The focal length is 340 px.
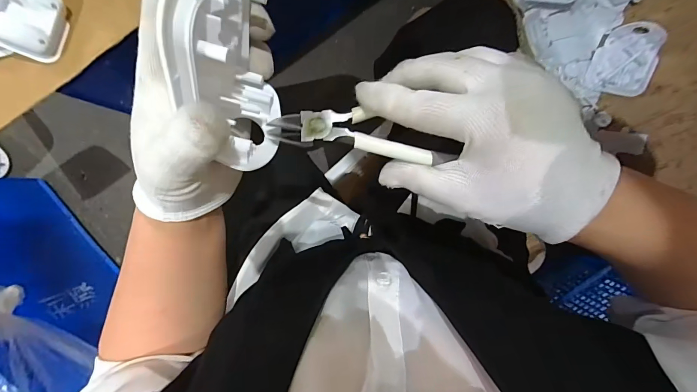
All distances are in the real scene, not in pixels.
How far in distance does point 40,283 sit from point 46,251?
73mm

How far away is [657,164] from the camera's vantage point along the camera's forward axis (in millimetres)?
578

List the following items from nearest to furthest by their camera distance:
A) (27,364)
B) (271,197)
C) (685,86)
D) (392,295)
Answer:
(392,295) → (271,197) → (685,86) → (27,364)

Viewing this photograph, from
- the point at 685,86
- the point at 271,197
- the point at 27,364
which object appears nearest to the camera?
the point at 271,197

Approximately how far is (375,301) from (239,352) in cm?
10.4

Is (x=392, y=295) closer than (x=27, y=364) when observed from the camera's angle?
Yes

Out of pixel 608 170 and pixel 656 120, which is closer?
pixel 608 170

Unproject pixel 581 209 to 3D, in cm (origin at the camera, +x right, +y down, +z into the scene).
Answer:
(11.7, 0.7, 17.0)

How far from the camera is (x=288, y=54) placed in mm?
793

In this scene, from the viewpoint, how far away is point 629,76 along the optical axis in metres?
0.537

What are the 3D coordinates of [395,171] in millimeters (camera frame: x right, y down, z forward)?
(30, -16, 218)

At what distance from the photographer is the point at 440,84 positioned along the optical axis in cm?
19.7

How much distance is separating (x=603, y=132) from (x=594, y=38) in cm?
15.4

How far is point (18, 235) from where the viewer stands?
752 mm

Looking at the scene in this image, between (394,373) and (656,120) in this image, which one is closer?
(394,373)

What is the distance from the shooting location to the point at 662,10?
0.503m

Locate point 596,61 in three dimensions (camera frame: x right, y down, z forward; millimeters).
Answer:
(406, -220, 556)

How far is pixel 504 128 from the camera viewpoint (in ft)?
0.539

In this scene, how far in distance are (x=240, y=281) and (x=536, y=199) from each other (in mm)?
348

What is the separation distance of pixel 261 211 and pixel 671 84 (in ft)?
2.128

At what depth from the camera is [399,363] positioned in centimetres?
22.5

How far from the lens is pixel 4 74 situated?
51.1 cm

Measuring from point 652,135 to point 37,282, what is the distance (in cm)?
126.8
